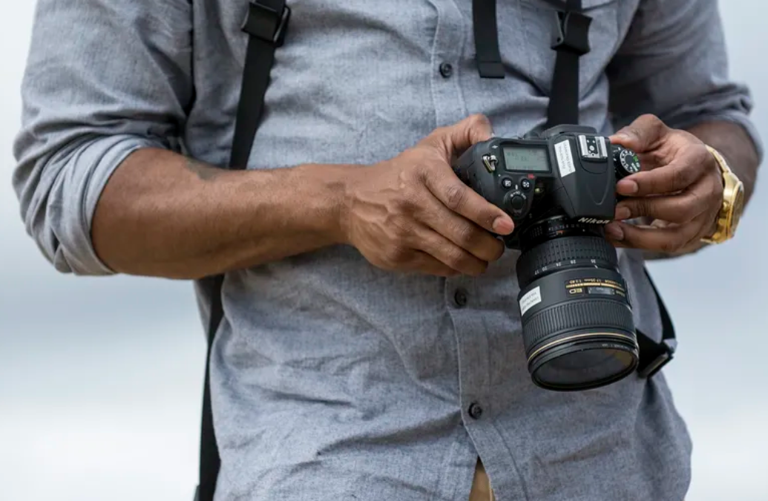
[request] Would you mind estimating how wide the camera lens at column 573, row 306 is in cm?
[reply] 8
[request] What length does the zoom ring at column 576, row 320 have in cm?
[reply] 8
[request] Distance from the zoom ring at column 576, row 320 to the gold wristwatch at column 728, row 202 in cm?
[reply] 24
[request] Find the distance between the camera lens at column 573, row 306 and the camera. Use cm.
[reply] 126
